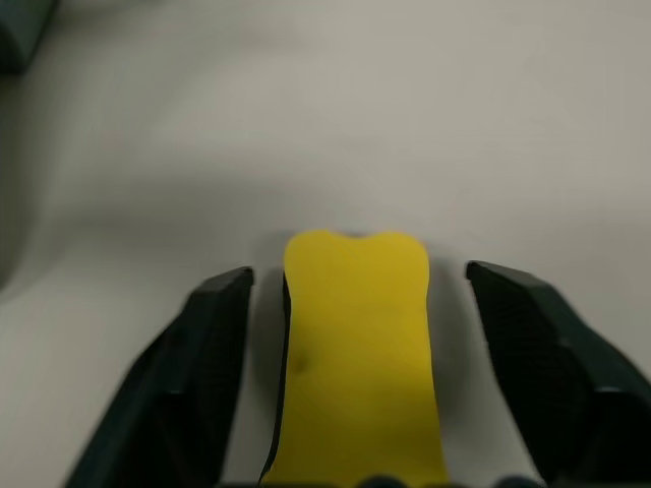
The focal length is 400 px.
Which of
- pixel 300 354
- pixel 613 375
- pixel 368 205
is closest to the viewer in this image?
pixel 613 375

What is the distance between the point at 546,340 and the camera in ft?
0.227

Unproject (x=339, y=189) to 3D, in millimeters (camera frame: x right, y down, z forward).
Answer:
(6, -16, 120)

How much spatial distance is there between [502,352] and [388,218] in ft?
0.157

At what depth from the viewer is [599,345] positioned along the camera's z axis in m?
0.064

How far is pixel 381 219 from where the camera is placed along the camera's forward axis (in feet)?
0.382

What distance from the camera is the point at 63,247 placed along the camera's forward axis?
107 mm

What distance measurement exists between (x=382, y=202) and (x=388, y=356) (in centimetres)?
4.9

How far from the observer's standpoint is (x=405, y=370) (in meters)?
0.084

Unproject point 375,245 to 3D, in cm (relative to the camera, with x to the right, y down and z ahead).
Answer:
(1.3, 0.0, 9.6)

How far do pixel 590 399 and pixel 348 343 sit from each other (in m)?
0.043

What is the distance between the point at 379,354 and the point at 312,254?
0.027 meters

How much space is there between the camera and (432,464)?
0.075 meters

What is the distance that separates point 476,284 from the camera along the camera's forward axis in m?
0.099

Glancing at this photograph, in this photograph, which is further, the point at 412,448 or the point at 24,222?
the point at 24,222

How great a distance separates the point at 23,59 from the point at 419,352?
151 mm

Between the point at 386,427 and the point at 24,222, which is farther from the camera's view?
the point at 24,222

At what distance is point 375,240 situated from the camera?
0.097 meters

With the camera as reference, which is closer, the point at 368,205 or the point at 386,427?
the point at 386,427

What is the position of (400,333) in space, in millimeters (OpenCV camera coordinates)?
(18, 20, 88)

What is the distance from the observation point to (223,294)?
77 millimetres

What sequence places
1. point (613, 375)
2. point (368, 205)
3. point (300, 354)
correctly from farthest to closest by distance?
point (368, 205)
point (300, 354)
point (613, 375)

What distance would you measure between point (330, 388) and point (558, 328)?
0.142 feet
